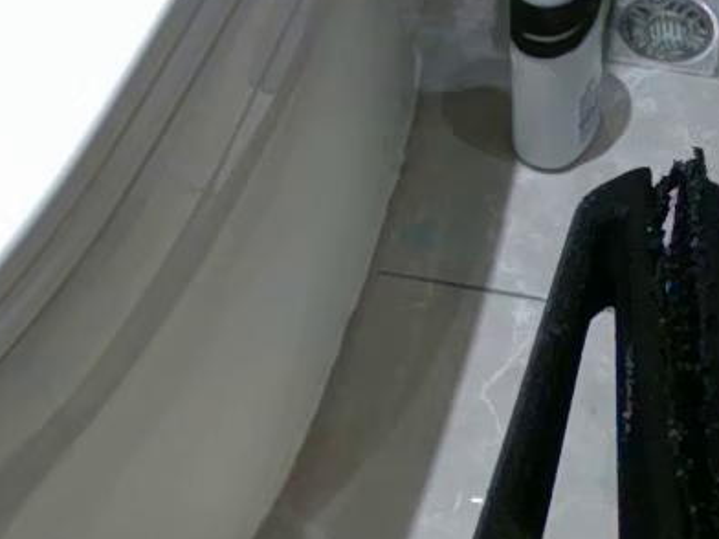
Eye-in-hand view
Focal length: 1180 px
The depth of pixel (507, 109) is 924 millimetres.
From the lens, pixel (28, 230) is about 365 millimetres away.
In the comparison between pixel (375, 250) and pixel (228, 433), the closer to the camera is pixel (228, 433).
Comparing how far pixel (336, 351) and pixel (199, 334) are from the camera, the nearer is pixel (199, 334).
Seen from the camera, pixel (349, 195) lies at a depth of 807 millimetres.
